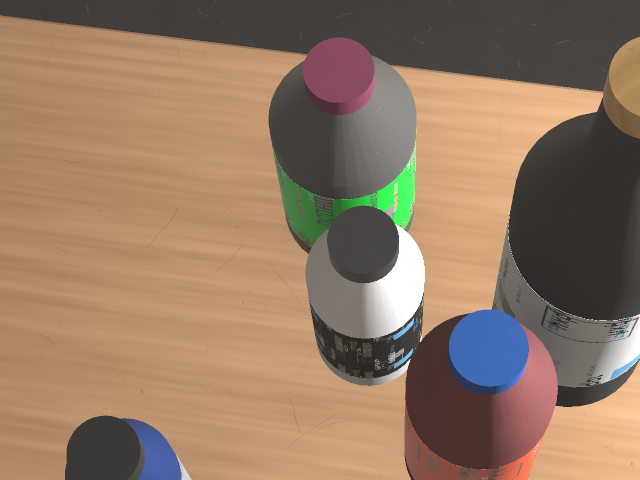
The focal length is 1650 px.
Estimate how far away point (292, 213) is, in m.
0.80
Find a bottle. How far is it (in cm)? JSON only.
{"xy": [343, 139], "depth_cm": 70.9}
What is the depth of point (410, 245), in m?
0.72
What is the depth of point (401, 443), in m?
0.80
